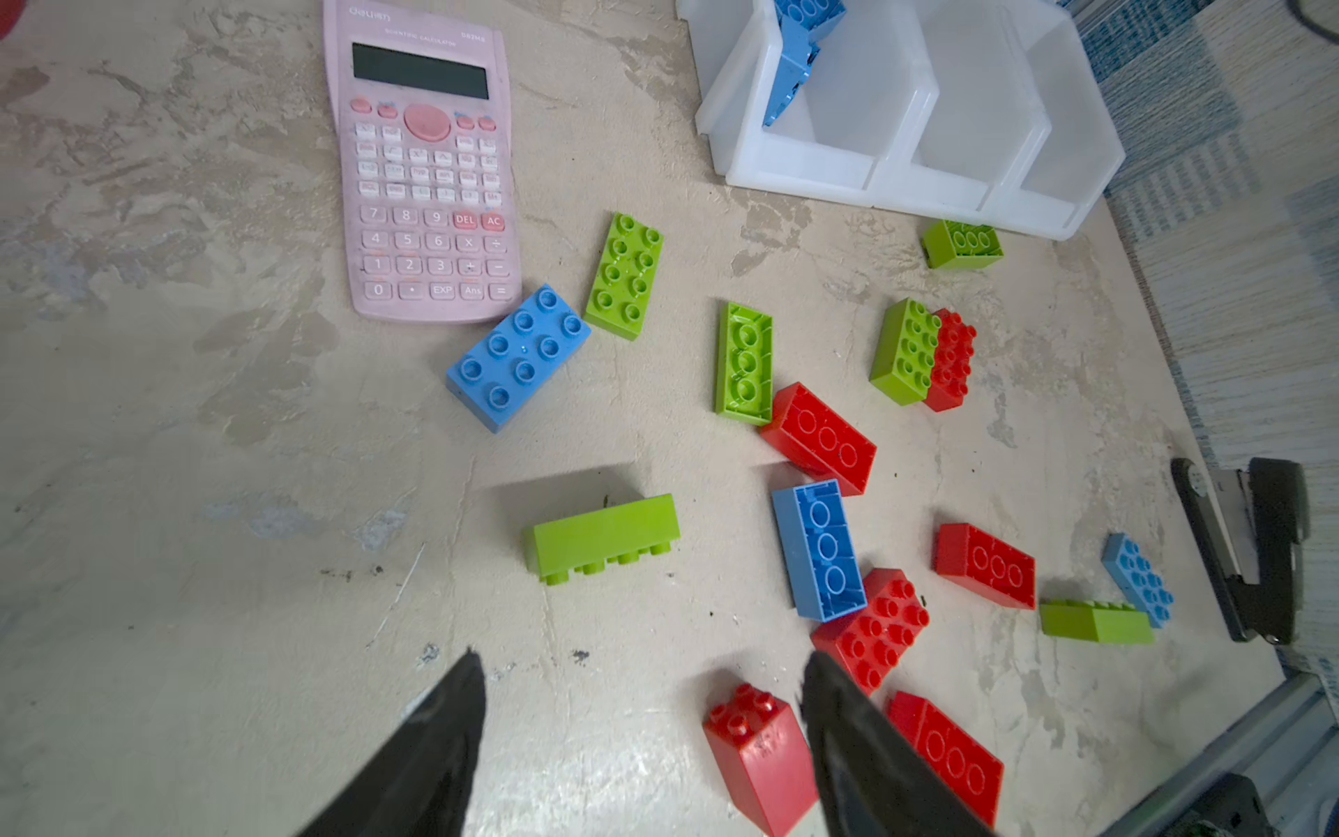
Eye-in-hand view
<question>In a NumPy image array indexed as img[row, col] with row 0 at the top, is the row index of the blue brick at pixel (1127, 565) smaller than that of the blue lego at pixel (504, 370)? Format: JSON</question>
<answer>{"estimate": "no"}</answer>
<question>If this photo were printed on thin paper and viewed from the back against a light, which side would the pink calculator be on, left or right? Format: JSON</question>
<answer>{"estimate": "right"}</answer>
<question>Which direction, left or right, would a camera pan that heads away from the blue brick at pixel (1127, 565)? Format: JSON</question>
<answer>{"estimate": "left"}</answer>
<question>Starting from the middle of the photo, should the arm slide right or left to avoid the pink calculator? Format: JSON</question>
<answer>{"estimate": "right"}</answer>
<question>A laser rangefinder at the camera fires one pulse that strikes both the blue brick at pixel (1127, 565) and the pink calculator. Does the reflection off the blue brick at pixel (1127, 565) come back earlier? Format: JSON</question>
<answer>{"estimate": "no"}</answer>
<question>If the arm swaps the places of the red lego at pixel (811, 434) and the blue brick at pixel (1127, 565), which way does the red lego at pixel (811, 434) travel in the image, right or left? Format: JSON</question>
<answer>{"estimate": "right"}</answer>
